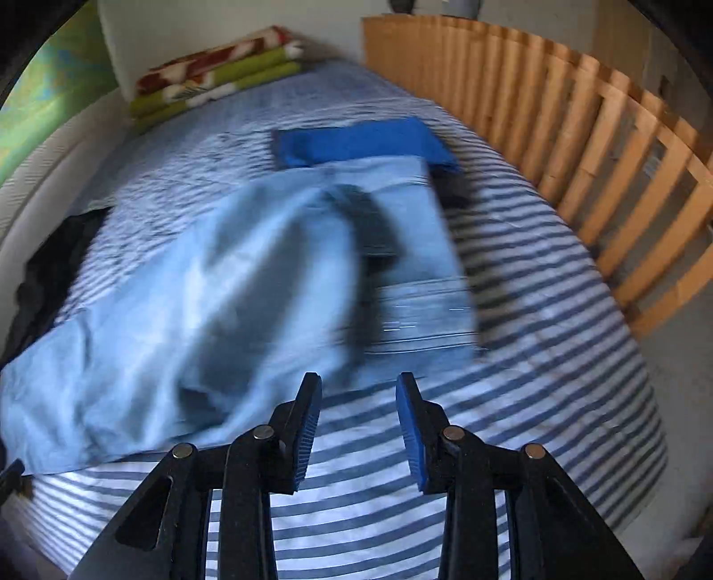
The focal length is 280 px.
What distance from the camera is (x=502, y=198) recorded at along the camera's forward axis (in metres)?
0.335

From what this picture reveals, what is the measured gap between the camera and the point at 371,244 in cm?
24.0

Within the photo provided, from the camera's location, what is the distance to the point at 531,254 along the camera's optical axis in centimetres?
28.4

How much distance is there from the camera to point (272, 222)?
22.7 centimetres

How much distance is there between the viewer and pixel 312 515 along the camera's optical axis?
18.7cm

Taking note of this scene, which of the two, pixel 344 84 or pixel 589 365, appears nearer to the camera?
pixel 589 365

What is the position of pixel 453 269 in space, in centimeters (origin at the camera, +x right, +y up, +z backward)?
(8.6, 3.5, -23.2)

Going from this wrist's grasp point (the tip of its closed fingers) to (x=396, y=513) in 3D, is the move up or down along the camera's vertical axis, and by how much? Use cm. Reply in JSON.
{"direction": "down", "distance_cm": 13.4}

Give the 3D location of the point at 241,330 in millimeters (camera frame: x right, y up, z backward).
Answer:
(-89, -17, -202)

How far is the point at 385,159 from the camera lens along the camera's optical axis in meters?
0.269

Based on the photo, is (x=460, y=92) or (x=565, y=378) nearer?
(x=565, y=378)

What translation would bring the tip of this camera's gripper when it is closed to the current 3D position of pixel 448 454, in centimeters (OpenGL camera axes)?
(2.6, -0.7, 5.9)

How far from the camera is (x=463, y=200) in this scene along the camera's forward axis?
0.321 m

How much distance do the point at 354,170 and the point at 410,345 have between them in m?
0.189

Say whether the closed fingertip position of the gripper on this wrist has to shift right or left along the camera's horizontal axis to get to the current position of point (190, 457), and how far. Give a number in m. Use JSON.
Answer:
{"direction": "left", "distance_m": 0.049}

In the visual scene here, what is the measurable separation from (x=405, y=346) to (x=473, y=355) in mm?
73

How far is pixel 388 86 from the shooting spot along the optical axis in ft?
2.171

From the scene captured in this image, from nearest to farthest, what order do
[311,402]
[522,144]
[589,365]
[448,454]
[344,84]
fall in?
1. [448,454]
2. [311,402]
3. [589,365]
4. [522,144]
5. [344,84]

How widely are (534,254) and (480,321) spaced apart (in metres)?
0.128

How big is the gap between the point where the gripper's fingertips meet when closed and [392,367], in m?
0.101

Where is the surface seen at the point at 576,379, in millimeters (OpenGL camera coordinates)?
(224, -72, -206)

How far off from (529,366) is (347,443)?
185mm

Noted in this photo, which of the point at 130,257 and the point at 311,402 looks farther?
the point at 130,257

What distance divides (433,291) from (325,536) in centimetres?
23.4

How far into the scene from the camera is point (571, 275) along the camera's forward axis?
0.262 meters

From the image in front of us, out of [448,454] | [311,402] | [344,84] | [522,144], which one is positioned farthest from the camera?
[344,84]

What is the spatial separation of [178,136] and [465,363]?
105.6cm
